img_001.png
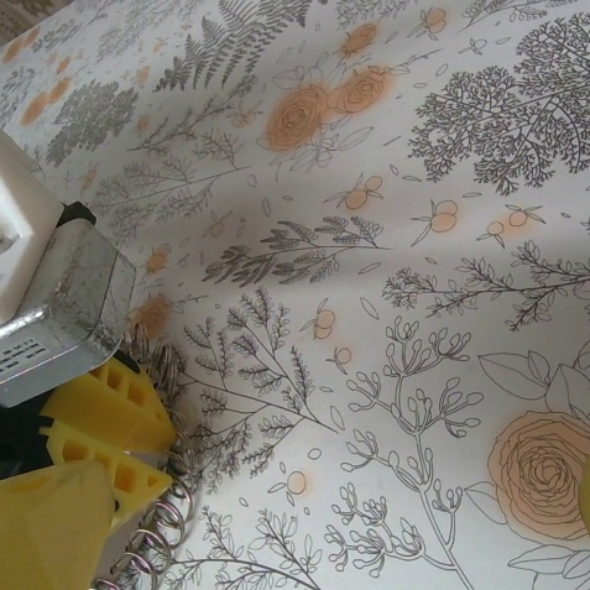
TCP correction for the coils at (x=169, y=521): Left: 0.079 metres; down: 0.116 metres.
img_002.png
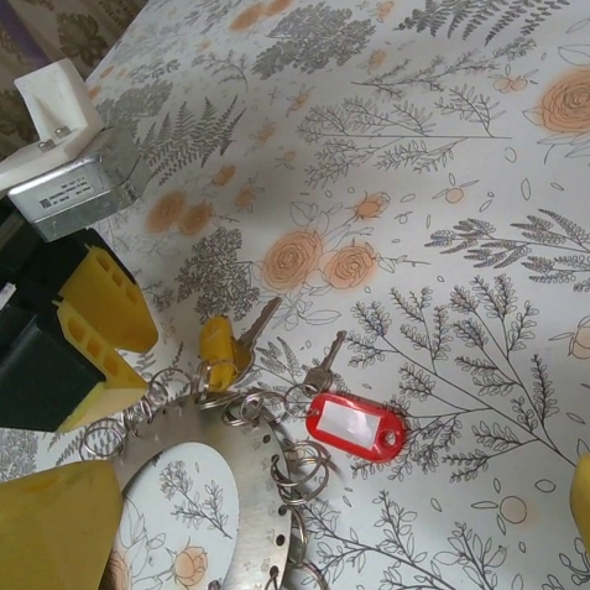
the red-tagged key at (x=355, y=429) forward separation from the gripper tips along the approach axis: 0.096 metres.
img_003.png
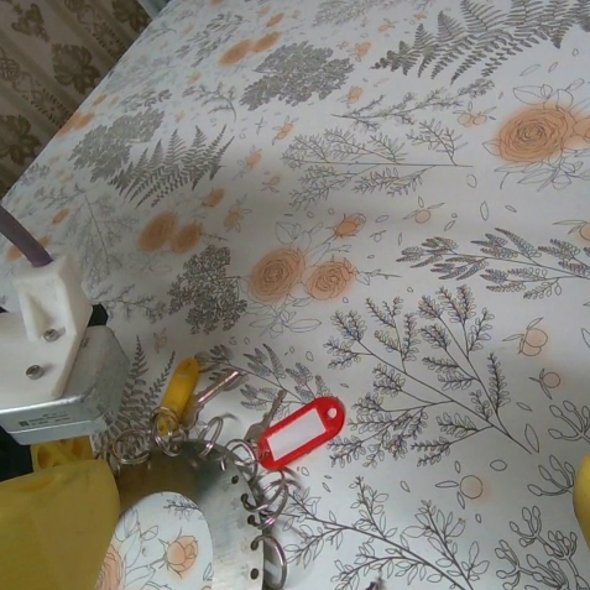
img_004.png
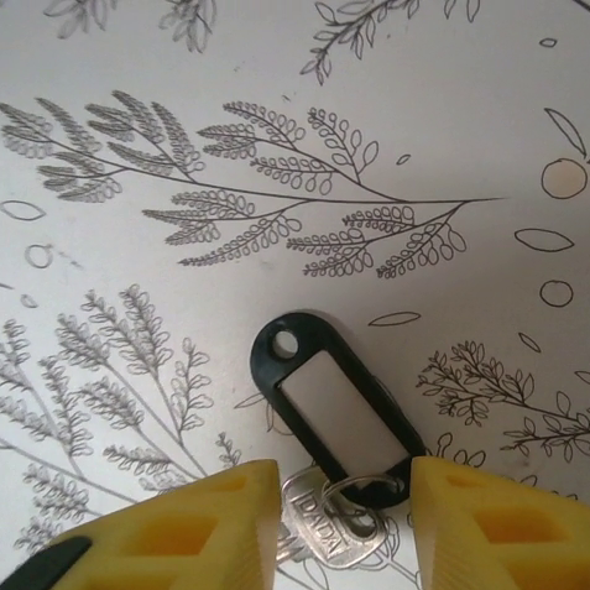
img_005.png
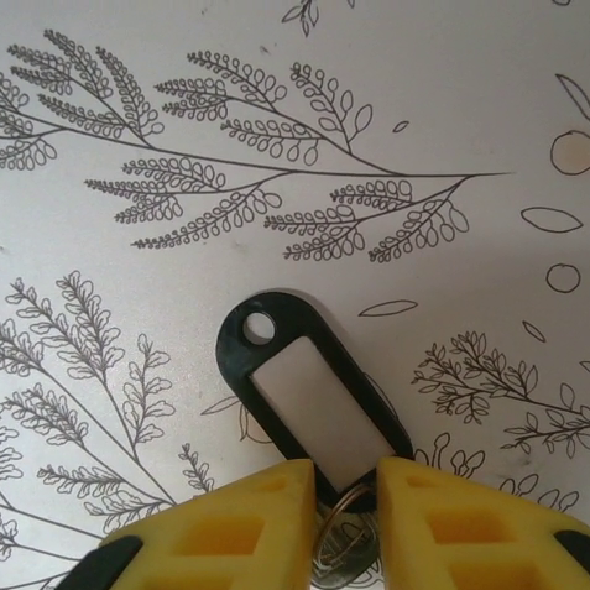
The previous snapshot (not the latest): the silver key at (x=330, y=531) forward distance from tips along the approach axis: 0.010 metres.
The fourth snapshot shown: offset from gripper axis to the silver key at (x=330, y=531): Left: 0.003 metres; down: 0.027 metres.
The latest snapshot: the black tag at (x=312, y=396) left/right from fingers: Left: 0.007 metres.
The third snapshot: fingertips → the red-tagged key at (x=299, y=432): 0.151 metres.
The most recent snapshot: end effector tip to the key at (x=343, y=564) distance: 0.022 metres.
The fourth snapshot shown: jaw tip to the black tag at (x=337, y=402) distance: 0.018 metres.
